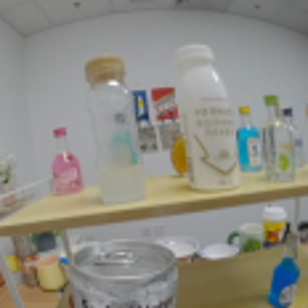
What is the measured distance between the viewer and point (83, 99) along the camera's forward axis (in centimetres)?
199.4

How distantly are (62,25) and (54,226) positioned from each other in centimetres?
242.3

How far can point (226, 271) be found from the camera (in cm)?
34.5

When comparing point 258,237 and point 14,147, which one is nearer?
point 258,237

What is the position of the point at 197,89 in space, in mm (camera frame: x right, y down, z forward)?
(42, -63, 211)

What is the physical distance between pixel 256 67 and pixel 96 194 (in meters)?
2.40

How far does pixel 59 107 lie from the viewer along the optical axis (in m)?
1.98

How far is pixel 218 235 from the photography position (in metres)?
2.13

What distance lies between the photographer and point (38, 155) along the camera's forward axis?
6.456 feet

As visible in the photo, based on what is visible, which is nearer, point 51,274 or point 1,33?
point 51,274

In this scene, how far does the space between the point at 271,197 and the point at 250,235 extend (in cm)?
53.4

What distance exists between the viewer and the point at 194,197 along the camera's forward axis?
0.655 feet

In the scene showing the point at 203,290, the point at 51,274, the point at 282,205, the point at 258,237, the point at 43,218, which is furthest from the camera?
the point at 282,205

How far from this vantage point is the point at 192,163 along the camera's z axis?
222 mm

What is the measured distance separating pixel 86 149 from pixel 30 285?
150.2cm

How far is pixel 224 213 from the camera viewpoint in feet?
6.96

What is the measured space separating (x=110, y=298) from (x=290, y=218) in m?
2.69

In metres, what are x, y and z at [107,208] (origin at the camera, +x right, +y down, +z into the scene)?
(-0.041, 0.047, 0.197)

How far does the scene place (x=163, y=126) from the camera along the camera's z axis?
205.2 cm

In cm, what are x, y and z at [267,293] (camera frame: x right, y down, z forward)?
(17.7, 18.8, 26.7)

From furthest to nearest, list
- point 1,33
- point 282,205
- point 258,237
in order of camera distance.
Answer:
1. point 282,205
2. point 1,33
3. point 258,237

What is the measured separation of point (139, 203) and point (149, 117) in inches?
73.58

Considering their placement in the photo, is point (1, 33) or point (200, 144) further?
point (1, 33)
